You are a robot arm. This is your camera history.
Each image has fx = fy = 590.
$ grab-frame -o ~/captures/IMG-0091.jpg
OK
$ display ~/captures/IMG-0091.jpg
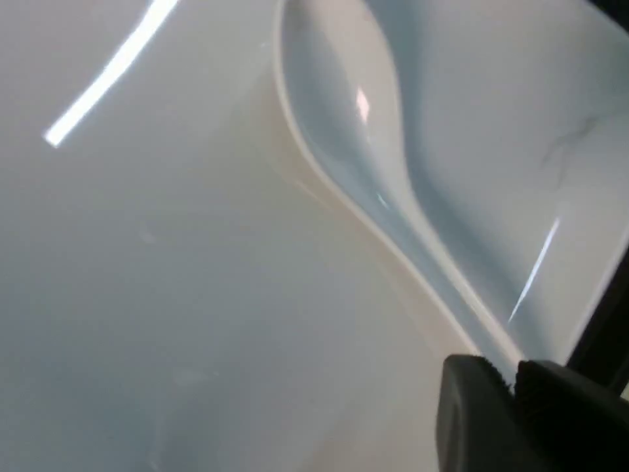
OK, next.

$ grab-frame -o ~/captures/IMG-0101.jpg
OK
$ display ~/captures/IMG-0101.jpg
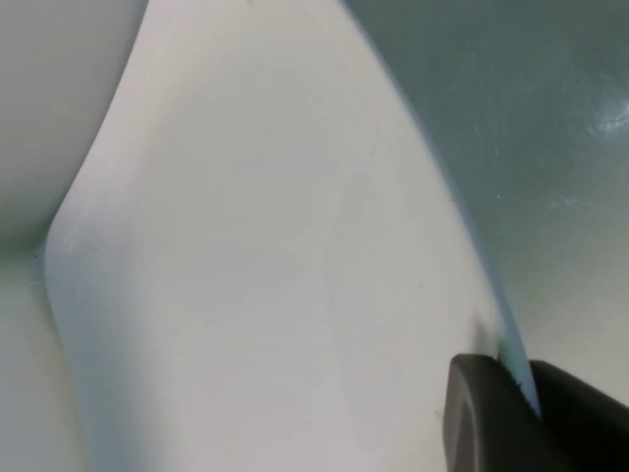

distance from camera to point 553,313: 9.0 inches
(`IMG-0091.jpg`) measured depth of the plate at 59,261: 6.5 inches
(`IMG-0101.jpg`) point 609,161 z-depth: 8.8 inches
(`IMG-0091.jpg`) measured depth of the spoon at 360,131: 7.2 inches
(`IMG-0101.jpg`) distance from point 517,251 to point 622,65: 3.0 inches
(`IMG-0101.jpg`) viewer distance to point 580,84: 9.0 inches
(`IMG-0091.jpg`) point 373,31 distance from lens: 7.2 inches
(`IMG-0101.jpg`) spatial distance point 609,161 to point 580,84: 1.2 inches
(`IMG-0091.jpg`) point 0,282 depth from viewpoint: 6.3 inches
